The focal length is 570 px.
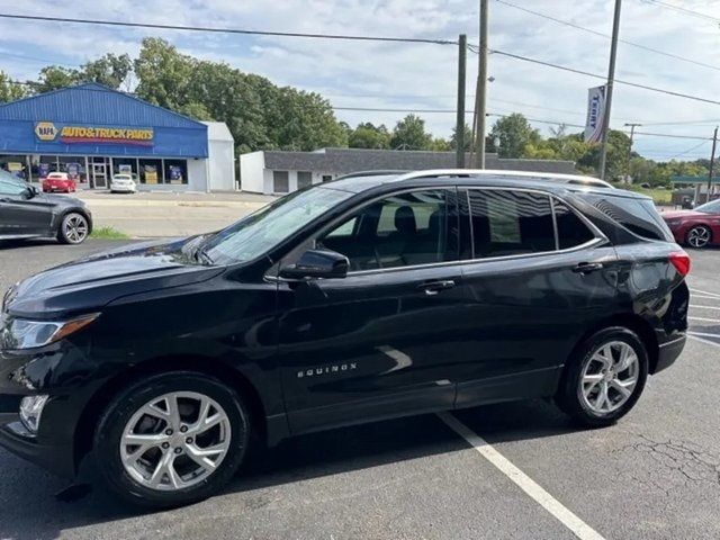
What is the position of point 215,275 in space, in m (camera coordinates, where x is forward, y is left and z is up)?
(2.98, 0.76, -0.03)

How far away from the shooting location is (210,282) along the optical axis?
294 cm

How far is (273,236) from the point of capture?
3326 mm

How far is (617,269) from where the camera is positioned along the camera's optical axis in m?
3.87

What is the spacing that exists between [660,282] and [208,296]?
10.4ft

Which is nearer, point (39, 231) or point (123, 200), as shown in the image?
point (39, 231)

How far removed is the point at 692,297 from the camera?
8.78 meters

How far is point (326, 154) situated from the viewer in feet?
195

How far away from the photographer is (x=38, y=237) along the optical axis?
434 inches

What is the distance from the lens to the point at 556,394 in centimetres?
392

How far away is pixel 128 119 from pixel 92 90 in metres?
3.35

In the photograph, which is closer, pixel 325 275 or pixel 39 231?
pixel 325 275

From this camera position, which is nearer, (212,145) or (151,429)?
(151,429)

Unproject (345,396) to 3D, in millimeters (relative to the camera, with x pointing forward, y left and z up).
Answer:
(3201, 80, -717)

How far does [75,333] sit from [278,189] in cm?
5484

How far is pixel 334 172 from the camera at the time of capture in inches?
2290

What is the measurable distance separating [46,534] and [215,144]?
177ft

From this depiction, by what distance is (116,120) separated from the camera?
45.4 m

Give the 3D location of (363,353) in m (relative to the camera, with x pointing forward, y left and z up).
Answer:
(3.19, -0.02, -0.47)

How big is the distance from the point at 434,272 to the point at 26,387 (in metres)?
2.21

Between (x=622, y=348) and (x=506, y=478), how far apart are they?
1.36m

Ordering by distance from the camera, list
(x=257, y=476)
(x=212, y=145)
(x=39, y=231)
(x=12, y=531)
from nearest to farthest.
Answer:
(x=12, y=531) < (x=257, y=476) < (x=39, y=231) < (x=212, y=145)

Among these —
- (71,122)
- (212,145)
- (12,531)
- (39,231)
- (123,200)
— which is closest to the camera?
(12,531)
